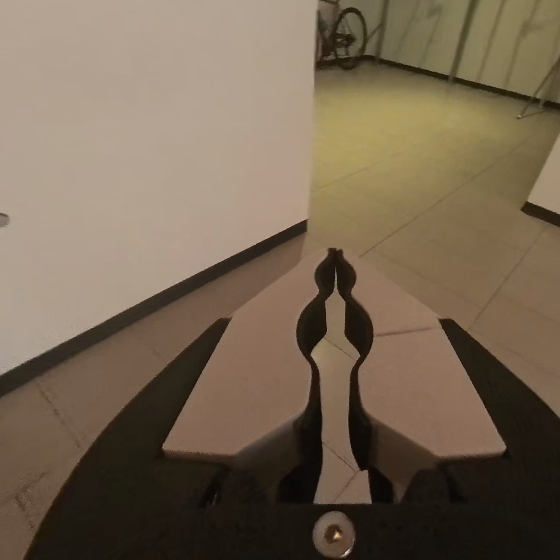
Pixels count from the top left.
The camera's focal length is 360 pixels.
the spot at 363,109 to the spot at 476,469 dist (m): 4.08
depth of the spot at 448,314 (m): 1.44
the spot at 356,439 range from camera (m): 0.08
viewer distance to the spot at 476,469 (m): 0.06
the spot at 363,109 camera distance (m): 3.63
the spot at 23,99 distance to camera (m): 0.91
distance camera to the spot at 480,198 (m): 2.25
